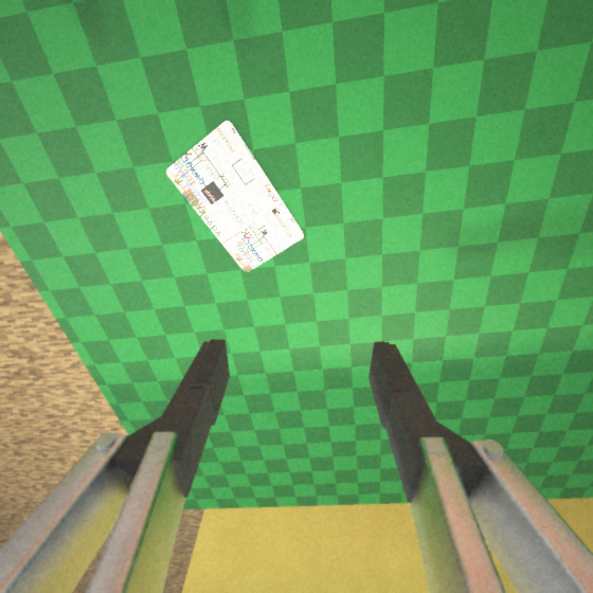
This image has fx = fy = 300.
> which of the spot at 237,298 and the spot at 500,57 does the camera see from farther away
The spot at 237,298.
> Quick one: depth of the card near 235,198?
0.200 m.
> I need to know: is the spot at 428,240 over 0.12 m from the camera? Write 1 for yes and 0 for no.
1
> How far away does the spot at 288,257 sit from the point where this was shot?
0.220 m.
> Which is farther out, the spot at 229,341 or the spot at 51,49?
The spot at 229,341.
